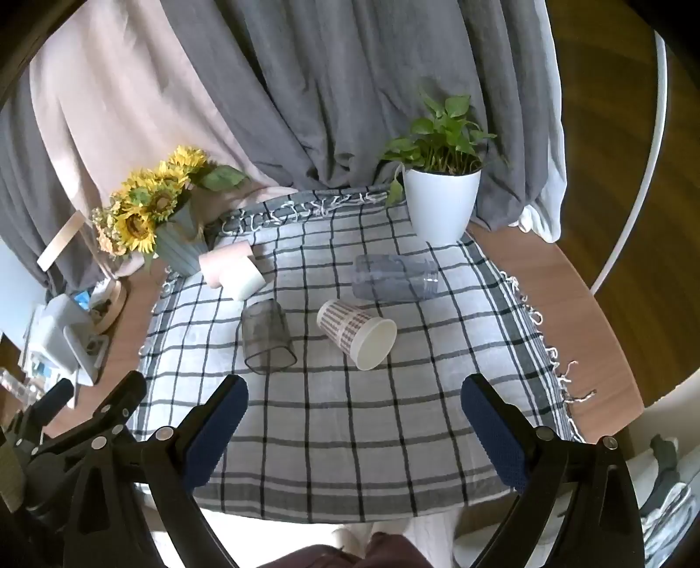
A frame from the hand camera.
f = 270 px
Question: Is the camera closer to pixel [299, 257] than to pixel [315, 426]?
Answer: No.

Question: how far away is pixel [350, 408] from the camera in this shot
Reply in plain English.
Answer: Around 32.0 centimeters.

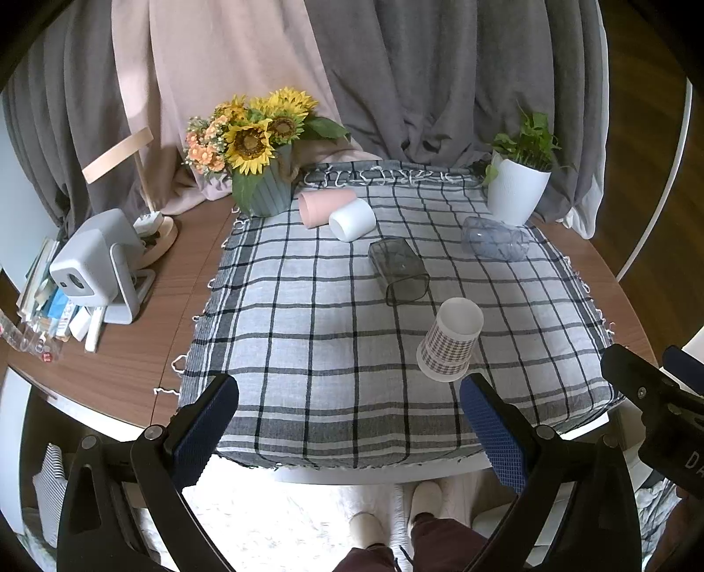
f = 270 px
Question: Is the camera closer to pixel [503, 209] than to pixel [559, 330]?
Answer: No.

Question: how far away is pixel [165, 194] from the camera in this shot
Reply in plain English.
Answer: Around 60.8 centimeters.

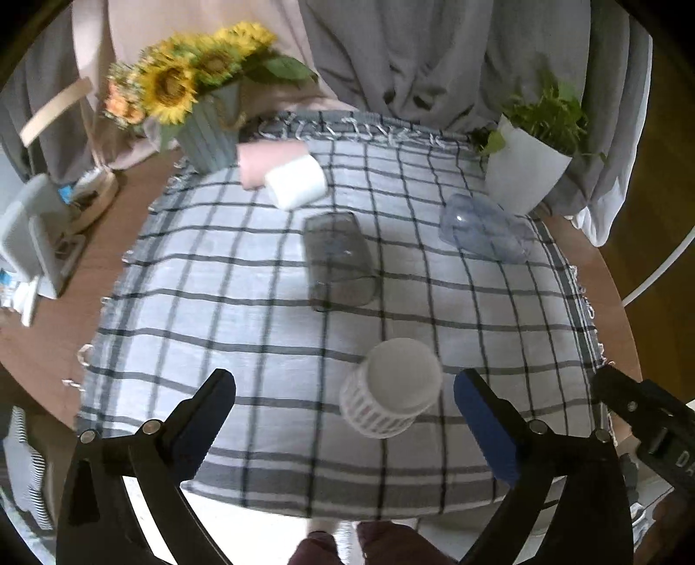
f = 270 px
Question: Is the camera closer to pixel [213, 476] than to pixel [483, 442]?
Answer: No.

Question: how far away is pixel [239, 219] from the camera in this shot
Reply in plain English.
Answer: Around 34.0 centimeters.

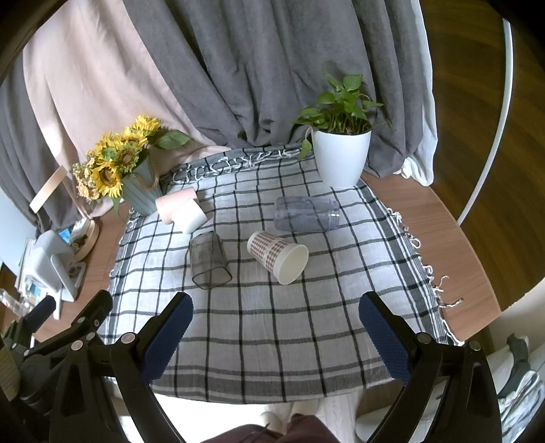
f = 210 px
Question: Is the camera closer to pixel [321, 117] than to pixel [220, 184]?
Answer: Yes.

Question: how far away is pixel [183, 73] from the camera in this shot
Reply in plain English.
Answer: Around 36.3 centimeters.

